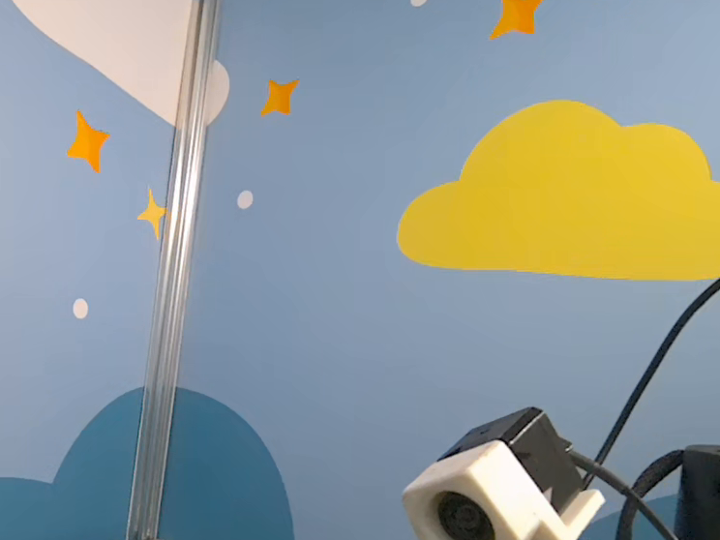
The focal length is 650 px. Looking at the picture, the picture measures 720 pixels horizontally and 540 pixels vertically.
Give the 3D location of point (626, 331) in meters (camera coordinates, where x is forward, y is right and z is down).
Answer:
(0.761, 0.268, 0.071)

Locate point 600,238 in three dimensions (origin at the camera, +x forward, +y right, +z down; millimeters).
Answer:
(793, 244, -18)

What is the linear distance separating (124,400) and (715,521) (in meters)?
0.784

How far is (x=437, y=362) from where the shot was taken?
0.814 m

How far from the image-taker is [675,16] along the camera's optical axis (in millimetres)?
823

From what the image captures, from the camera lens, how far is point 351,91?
93.0 cm

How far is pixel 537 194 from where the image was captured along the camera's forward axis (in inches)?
32.48

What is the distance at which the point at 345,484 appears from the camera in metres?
0.815

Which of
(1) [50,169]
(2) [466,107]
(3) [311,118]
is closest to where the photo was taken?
(1) [50,169]

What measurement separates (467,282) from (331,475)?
275 mm

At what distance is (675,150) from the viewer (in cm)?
79.1

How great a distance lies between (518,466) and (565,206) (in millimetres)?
645

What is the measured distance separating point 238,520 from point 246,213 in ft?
1.328

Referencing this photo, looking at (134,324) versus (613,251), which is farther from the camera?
(134,324)

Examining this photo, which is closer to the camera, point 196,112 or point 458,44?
point 458,44

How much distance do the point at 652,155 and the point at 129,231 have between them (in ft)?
2.014

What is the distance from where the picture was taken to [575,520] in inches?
7.80

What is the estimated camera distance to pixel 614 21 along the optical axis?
2.760ft

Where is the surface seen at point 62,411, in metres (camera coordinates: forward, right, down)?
(0.763, -0.381, 0.166)

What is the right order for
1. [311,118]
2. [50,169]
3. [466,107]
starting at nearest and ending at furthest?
[50,169], [466,107], [311,118]

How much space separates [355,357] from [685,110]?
0.407 meters

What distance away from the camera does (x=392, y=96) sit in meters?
0.909
